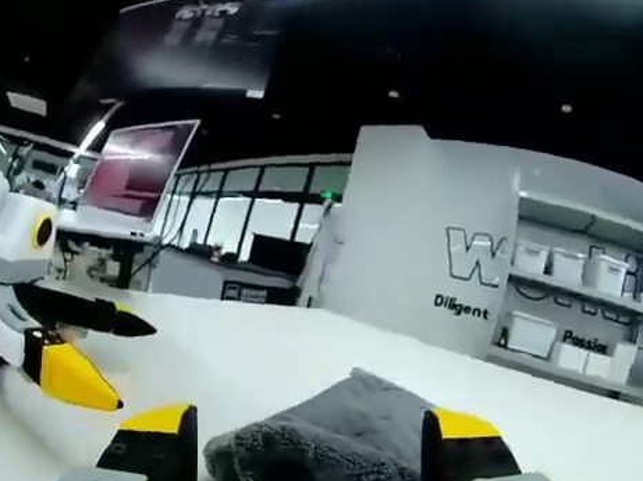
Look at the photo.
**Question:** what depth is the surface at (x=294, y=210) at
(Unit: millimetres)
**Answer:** Approximately 4331 millimetres.

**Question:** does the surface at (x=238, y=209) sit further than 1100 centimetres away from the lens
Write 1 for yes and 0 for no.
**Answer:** 0

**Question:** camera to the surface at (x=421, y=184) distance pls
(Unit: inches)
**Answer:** Roughly 108.0 inches.

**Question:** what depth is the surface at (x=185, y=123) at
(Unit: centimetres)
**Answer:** 52.1 centimetres or so.

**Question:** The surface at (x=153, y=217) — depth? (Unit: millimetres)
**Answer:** It's about 474 millimetres away.

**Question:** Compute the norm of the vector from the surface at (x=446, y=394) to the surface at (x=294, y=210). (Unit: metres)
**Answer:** My estimate is 4.062 metres.

